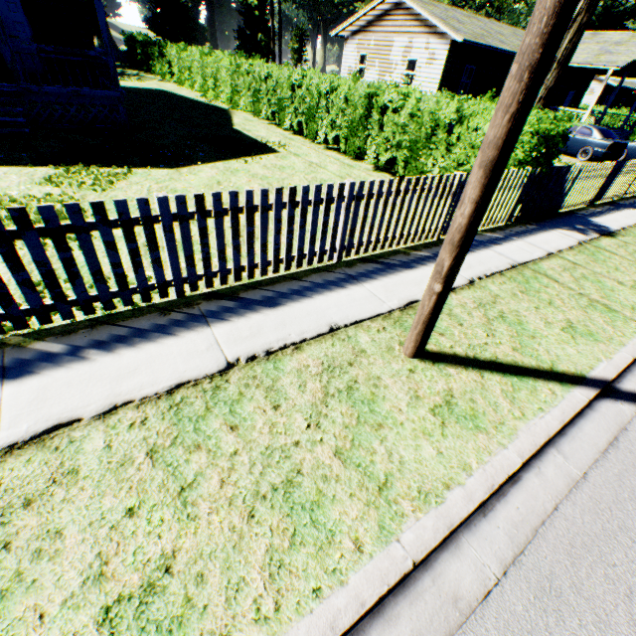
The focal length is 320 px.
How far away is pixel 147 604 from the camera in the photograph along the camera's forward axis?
5.77ft

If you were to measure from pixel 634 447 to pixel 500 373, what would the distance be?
131cm

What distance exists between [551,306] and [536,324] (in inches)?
27.9

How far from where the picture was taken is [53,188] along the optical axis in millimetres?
6379

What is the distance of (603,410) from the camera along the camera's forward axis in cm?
342

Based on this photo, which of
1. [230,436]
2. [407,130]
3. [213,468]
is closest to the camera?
[213,468]

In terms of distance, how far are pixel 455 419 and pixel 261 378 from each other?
6.12 feet

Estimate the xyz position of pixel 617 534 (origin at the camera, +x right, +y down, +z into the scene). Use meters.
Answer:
(2.30, 1.66, 2.44)

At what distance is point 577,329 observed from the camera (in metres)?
4.37

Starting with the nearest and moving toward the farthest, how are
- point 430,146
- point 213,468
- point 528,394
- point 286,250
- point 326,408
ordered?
point 213,468 < point 326,408 < point 528,394 < point 286,250 < point 430,146

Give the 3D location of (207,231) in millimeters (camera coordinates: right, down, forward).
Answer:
(-1299, -1020, 3729)

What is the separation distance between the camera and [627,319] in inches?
186

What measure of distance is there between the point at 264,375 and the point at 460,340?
241cm

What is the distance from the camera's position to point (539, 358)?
3795mm

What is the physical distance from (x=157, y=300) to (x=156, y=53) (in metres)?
35.4

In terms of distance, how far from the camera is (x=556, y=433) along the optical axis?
3.08 m

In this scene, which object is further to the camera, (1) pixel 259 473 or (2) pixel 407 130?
(2) pixel 407 130

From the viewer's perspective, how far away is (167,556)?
1.94m

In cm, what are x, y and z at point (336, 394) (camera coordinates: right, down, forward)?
(18, 73, 304)

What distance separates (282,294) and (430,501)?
2828 mm

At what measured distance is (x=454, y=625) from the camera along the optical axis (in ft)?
6.31

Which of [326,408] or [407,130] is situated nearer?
[326,408]

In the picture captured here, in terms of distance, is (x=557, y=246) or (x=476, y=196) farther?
(x=557, y=246)
